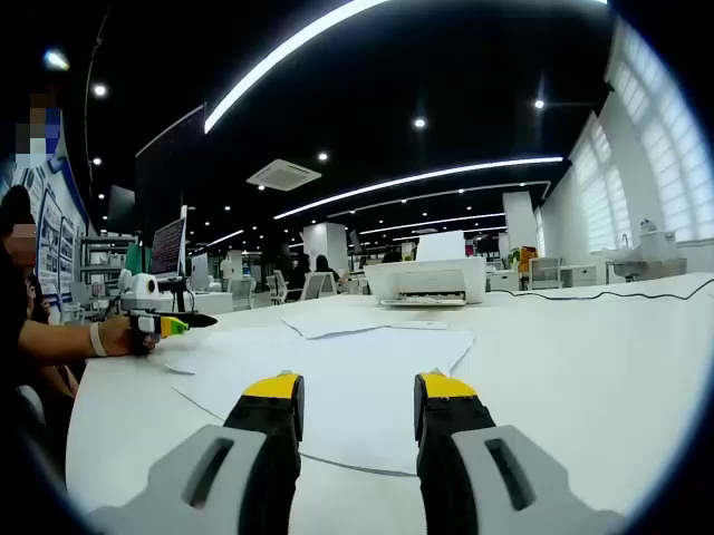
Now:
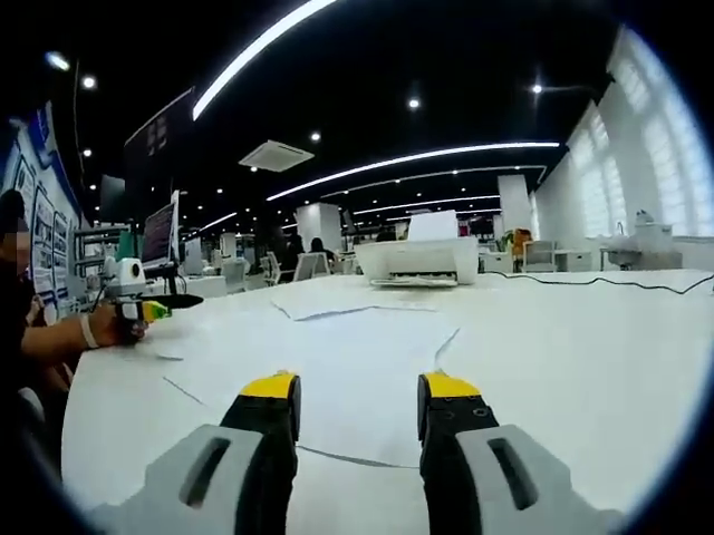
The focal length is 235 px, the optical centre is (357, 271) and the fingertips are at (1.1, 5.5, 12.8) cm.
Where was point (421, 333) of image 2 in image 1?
[430, 351]
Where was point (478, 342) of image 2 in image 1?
[488, 359]
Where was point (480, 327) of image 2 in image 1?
[490, 344]
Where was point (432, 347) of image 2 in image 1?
[445, 365]
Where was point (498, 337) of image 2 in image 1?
[507, 353]
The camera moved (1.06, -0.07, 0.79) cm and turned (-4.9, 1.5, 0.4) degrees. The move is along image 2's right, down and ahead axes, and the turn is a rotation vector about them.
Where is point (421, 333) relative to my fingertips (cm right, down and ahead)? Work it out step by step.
Same point in image 1: (430, 351)
Lens distortion: small
Without the rotation = (430, 351) rotated by (4.9, -1.5, -0.4) degrees = (422, 328)
Shift in y = 328 − 333 = -5 px, too small to triangulate
Depth by eye ≈ 31.4 cm
Right of the camera ≈ 8.9 cm
Down from the camera ≈ 8.8 cm
Offset = (right, down, depth) − fingertips = (8.9, 8.8, 31.4) − (1.1, 5.5, 12.8) = (7.8, 3.3, 18.6) cm
Between the fingers? no
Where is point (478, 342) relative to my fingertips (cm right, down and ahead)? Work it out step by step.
Same point in image 1: (488, 359)
Lens distortion: too large to triangulate
Depth by eye ≈ 25.4 cm
Right of the camera ≈ 14.9 cm
Down from the camera ≈ 8.9 cm
Offset = (right, down, depth) − fingertips = (14.9, 8.9, 25.4) − (1.1, 5.5, 12.8) = (13.8, 3.4, 12.6) cm
Between the fingers? no
